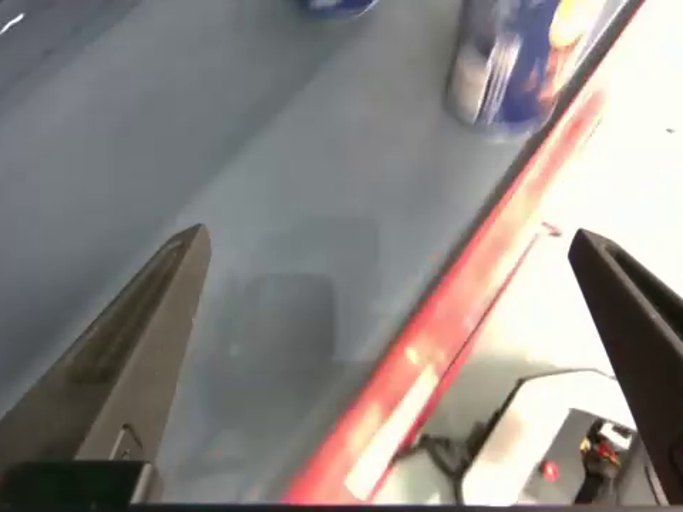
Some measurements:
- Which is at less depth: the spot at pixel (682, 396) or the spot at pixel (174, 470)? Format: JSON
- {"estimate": "spot at pixel (682, 396)"}
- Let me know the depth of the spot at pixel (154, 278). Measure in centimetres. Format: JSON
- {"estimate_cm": 10.6}
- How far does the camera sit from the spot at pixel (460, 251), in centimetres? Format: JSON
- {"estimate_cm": 24.8}
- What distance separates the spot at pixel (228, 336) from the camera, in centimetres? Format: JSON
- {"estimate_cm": 24.5}
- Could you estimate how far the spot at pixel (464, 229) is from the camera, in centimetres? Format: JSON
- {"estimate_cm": 25.3}
